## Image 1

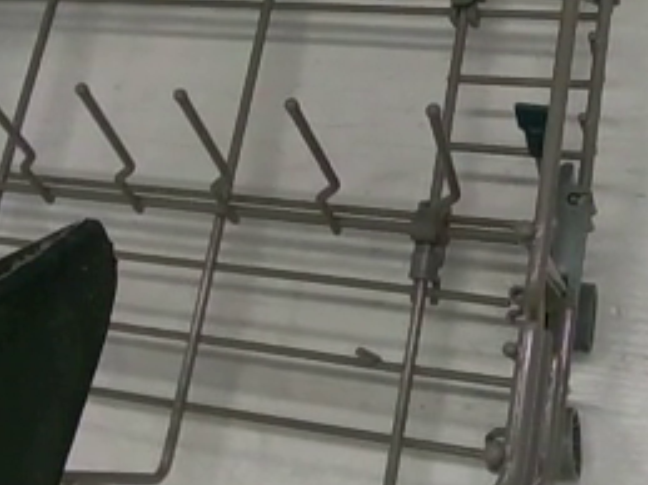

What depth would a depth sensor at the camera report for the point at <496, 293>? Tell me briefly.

39.5 cm, roughly.

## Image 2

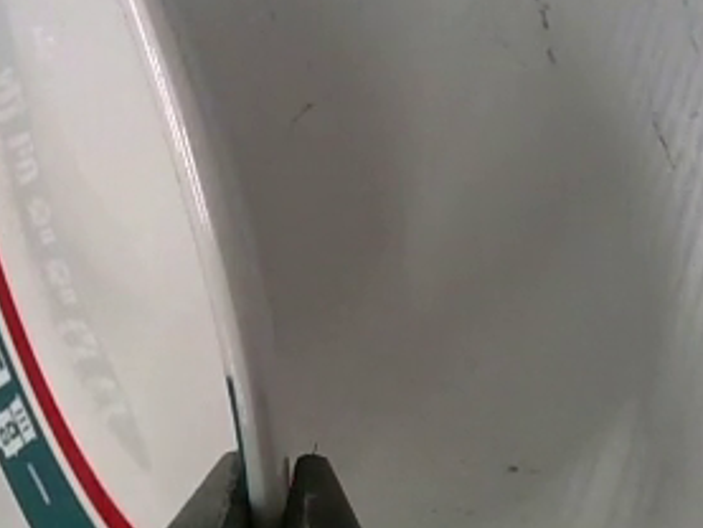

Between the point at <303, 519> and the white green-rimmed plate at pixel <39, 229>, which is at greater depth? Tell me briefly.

The white green-rimmed plate at pixel <39, 229> is deeper.

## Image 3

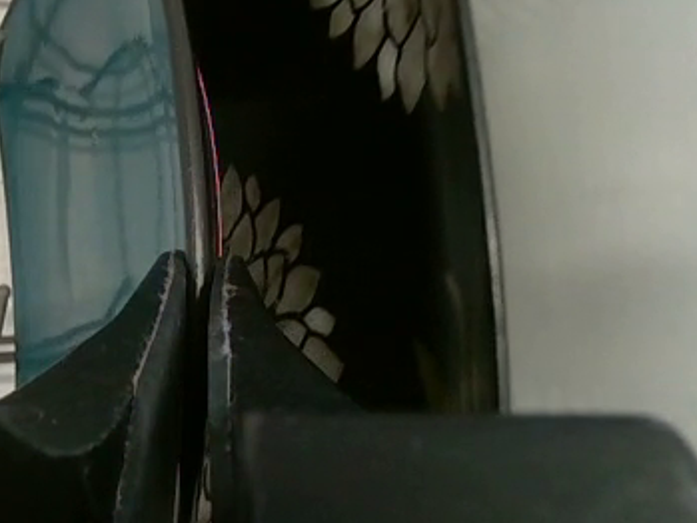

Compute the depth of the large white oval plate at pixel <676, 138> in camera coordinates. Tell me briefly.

Maybe 23.3 cm.

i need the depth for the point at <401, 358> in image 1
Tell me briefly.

Approximately 40.2 cm.

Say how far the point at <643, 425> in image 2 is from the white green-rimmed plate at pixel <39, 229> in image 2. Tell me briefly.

The distance is about 14.3 cm.

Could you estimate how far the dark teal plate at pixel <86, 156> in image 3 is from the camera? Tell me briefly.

The dark teal plate at pixel <86, 156> in image 3 sits about 18.3 cm away.

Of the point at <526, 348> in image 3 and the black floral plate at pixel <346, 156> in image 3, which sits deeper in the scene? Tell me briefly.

I think the point at <526, 348> in image 3.

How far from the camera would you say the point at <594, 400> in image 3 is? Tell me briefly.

About 24.3 cm from the camera.

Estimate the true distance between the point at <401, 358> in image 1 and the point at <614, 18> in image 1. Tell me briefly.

roughly 17.1 cm

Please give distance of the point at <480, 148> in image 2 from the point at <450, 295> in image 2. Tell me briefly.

Somewhere around 3.5 cm.

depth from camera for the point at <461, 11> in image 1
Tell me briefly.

Looks like 41.4 cm.

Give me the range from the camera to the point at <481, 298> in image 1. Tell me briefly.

Roughly 39.1 cm.

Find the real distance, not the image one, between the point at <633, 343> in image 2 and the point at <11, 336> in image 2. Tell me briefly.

I get 15.1 cm.

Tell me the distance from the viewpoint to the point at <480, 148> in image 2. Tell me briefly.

The depth is 23.3 cm.

